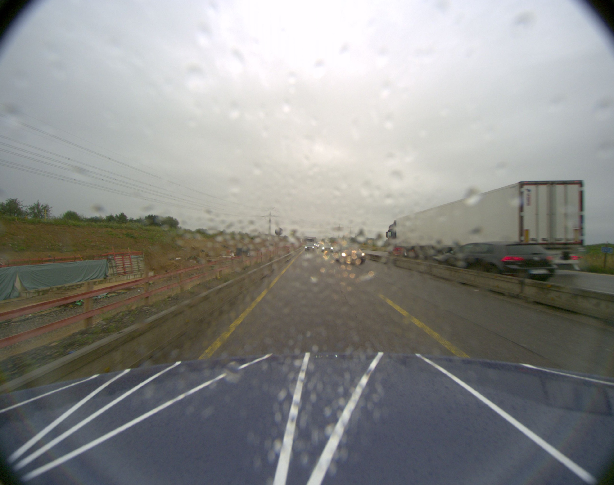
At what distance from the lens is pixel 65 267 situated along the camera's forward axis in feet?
81.8

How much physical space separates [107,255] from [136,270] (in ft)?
13.7

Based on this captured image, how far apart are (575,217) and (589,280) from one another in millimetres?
4475

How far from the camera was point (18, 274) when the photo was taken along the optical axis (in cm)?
2092

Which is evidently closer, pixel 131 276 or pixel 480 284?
pixel 480 284

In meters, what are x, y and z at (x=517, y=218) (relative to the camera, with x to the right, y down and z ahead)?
(9.22, -1.16, 9.52)

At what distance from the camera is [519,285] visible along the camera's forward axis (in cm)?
546

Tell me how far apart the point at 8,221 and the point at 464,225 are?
4832cm

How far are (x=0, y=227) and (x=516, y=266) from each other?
1817 inches

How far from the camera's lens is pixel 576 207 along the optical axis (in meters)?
7.80

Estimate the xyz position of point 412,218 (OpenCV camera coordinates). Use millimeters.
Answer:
(9341, -2384, 19334)

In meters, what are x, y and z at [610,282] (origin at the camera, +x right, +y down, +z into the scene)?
(6.92, 0.86, 4.94)

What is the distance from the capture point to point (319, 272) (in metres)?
12.0

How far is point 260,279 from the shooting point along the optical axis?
937 cm

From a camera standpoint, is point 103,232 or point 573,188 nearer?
point 573,188

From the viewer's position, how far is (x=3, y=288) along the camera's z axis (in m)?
19.8

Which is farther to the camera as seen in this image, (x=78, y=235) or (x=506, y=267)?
(x=78, y=235)

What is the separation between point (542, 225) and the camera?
848 cm

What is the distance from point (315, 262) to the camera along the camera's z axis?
703 inches

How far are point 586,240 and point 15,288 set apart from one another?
4017cm

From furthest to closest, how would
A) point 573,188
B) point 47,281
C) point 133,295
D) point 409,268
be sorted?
point 47,281
point 133,295
point 409,268
point 573,188

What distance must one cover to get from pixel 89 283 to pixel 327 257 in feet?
93.5

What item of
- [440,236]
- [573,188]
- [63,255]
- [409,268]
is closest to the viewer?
[573,188]
